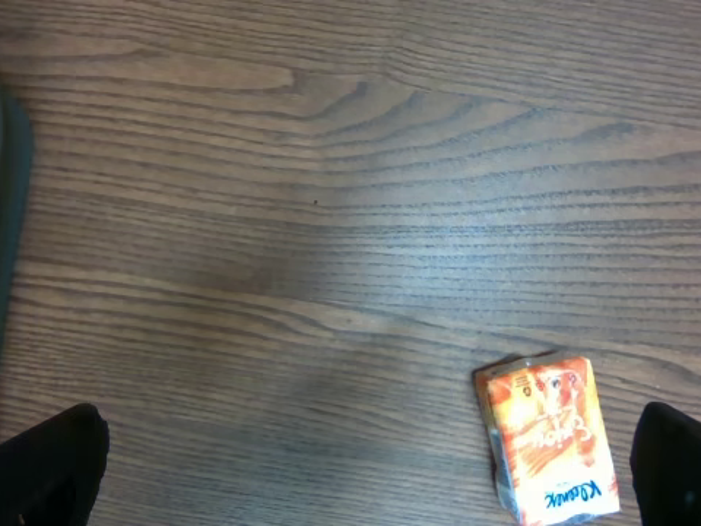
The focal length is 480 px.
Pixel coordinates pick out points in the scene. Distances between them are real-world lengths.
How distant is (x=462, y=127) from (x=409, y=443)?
17.1cm

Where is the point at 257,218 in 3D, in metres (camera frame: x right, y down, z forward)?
(-0.049, -0.024, 0.253)

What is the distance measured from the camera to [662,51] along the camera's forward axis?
0.255 meters

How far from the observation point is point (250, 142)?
0.255m

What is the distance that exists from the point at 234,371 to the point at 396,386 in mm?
86

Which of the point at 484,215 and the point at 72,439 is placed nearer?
the point at 72,439

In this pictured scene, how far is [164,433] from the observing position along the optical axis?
25.1cm

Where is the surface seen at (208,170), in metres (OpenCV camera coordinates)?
(-0.076, -0.049, 0.254)

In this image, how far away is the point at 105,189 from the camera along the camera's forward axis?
254 millimetres

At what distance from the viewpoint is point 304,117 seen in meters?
0.255

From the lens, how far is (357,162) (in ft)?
0.833

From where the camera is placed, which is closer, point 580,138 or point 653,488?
point 653,488

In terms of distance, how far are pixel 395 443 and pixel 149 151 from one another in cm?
20.3

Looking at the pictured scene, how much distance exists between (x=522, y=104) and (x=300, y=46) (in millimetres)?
124

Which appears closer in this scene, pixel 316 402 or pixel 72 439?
pixel 72 439

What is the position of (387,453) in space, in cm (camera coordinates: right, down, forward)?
(2.0, 10.1, 24.9)

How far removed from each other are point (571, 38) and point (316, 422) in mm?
249

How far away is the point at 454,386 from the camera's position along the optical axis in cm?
25.0

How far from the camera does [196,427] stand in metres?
0.251

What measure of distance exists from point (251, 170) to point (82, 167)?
91mm

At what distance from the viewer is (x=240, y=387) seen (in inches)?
9.88
